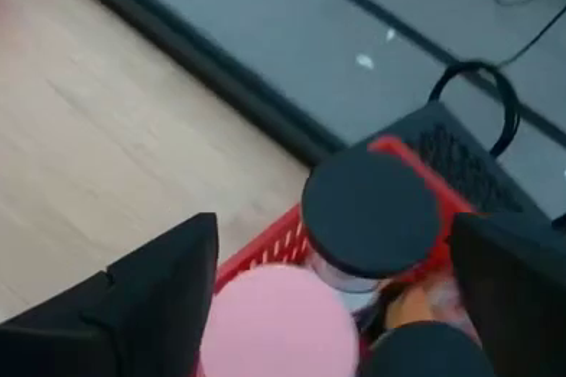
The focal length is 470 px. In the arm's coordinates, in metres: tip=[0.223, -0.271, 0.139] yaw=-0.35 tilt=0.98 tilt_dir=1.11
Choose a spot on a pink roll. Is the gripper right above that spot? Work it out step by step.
Pink roll: at (275, 335)
Spot straight below the gripper: (302, 286)
Offset right in the picture ≈ -0.008 m
Offset up in the picture ≈ -0.015 m
Picture right, in the arm's axes = (cos(yaw), sin(yaw)) = (cos(-0.35), sin(-0.35)) = (0.939, -0.343)
Picture up, in the arm's axes = (-sin(yaw), cos(yaw)) = (0.343, 0.939)
Move = offset right × picture right + offset up × picture up = -0.008 × (0.939, -0.343) + (-0.015) × (0.343, 0.939) = (-0.013, -0.011) m
Goal = tip + move = (0.223, -0.271) + (-0.013, -0.011) = (0.210, -0.282) m
Distance to move = √((-0.013)² + (-0.011)²) = 0.017 m
Lined up (within 0.02 m)? 0.017 < 0.02, so yes
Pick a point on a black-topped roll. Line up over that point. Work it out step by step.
Black-topped roll: at (373, 215)
Spot straight below the gripper: (302, 286)
Offset right in the picture ≈ 0.023 m
Offset up in the picture ≈ 0.024 m
Picture right, in the arm's axes = (cos(yaw), sin(yaw)) = (cos(-0.35), sin(-0.35)) = (0.939, -0.343)
Picture up, in the arm's axes = (-sin(yaw), cos(yaw)) = (0.343, 0.939)
Move = offset right × picture right + offset up × picture up = 0.023 × (0.939, -0.343) + 0.024 × (0.343, 0.939) = (0.030, 0.015) m
Goal = tip + move = (0.223, -0.271) + (0.030, 0.015) = (0.253, -0.256) m
Distance to move = √(0.030² + 0.015²) = 0.034 m
Lined up before the move (within 0.02 m)? 0.034 ≥ 0.02, so no
